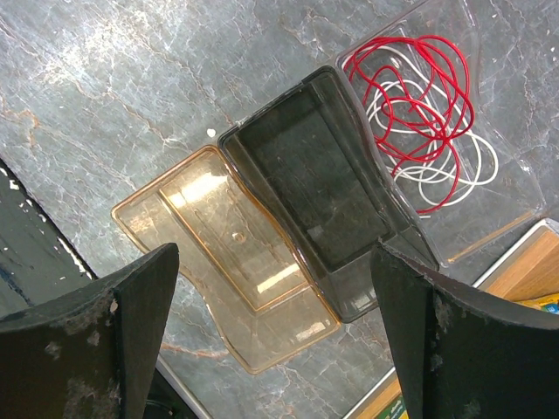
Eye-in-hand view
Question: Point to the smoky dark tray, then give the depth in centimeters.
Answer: <323, 187>, 28.1 centimeters

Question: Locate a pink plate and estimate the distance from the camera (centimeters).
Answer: The camera can't see the pink plate from here.

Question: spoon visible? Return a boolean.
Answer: False

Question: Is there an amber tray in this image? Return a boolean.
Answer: True

